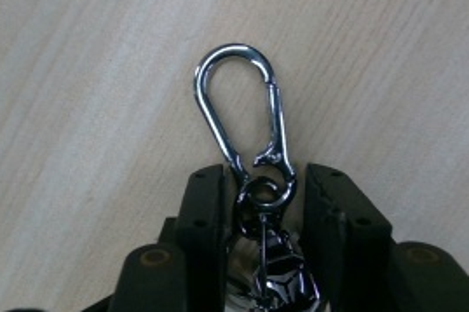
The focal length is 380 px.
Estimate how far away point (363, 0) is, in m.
0.102
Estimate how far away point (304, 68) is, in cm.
10.5
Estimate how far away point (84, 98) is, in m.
0.106
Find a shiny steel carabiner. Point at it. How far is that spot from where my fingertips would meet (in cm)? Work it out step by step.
Where the fingertips would meet: pixel (267, 194), depth ≈ 11.4 cm
Shiny steel carabiner: pixel (272, 157), depth ≈ 10.0 cm
Forward = object depth - fingertip depth = 10.0 - 11.4 = -1.4 cm
Right of the fingertips ≈ 0.0 cm
Down from the fingertips ≈ -1.1 cm
Total distance = √(forward² + right² + down²) = √((-1.4)² + 0.0² + (-1.1)²) = 1.8 cm
